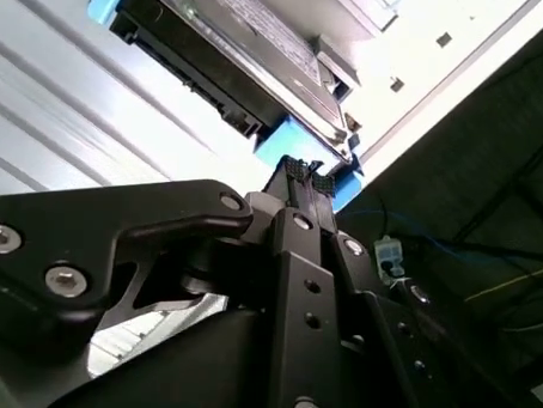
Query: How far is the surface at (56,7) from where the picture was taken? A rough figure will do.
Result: 0.31 m, roughly.
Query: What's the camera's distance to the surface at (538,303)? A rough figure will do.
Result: Approximately 1.41 m.
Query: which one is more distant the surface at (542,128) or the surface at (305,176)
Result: Looks like the surface at (542,128).
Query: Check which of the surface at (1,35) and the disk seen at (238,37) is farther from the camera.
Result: My answer is the surface at (1,35).
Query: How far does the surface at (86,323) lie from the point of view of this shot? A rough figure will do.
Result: 0.07 m or so.
